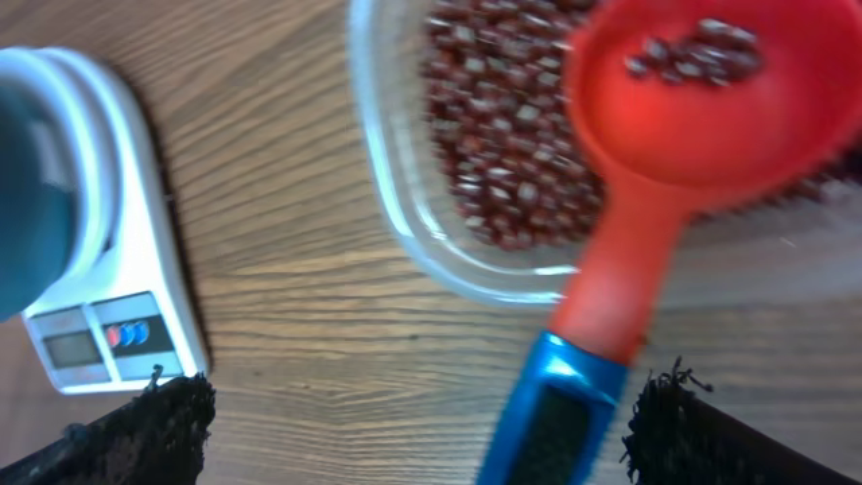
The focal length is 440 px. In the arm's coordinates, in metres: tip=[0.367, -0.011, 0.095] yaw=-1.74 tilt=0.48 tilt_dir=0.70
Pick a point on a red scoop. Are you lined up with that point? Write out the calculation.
Red scoop: at (695, 146)
Spot straight below the gripper: (517, 294)
Offset right in the image ≈ 0.057 m
Offset up in the image ≈ 0.057 m
Image right, in the arm's axes = (cos(yaw), sin(yaw)) = (cos(-1.74), sin(-1.74)) = (-0.168, -0.986)
Image up, in the arm's axes = (-sin(yaw), cos(yaw)) = (0.986, -0.168)
Move = offset right * image right + offset up * image up = 0.057 * (-0.168, -0.986) + 0.057 * (0.986, -0.168) = (0.047, -0.066) m
Goal = tip + move = (0.367, -0.011) + (0.047, -0.066) = (0.414, -0.077) m
Distance to move = sqrt(0.047^2 + (-0.066)^2) = 0.081 m
Lined up (within 0.02 m)? 0.081 >= 0.02, so no
